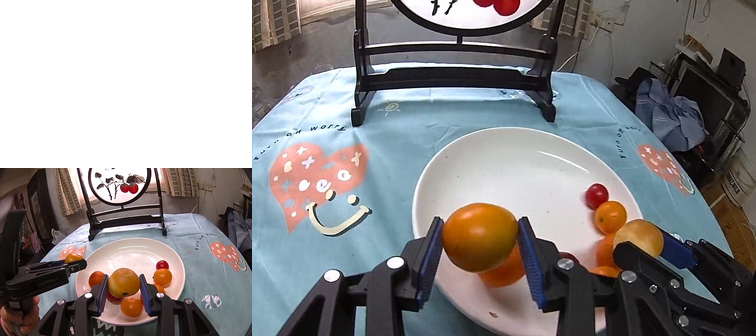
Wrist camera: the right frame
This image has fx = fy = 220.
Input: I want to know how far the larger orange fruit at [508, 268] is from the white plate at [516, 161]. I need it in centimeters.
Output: 15 centimeters
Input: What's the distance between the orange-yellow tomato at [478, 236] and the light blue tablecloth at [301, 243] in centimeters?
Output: 20 centimeters
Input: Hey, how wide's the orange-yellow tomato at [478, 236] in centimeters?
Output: 4 centimeters
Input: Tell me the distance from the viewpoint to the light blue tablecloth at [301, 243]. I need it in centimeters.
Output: 16 centimeters
